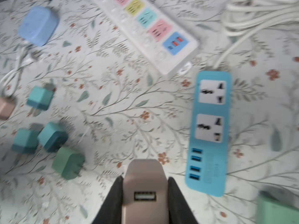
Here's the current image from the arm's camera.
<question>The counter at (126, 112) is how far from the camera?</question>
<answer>~27.2 centimetres</answer>
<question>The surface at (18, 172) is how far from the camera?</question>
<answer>~31.4 centimetres</answer>
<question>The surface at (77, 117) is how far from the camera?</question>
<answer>~30.1 centimetres</answer>
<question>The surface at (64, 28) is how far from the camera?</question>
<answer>~37.3 centimetres</answer>
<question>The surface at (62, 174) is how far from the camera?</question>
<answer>~25.1 centimetres</answer>
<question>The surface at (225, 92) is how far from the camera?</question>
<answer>~20.4 centimetres</answer>
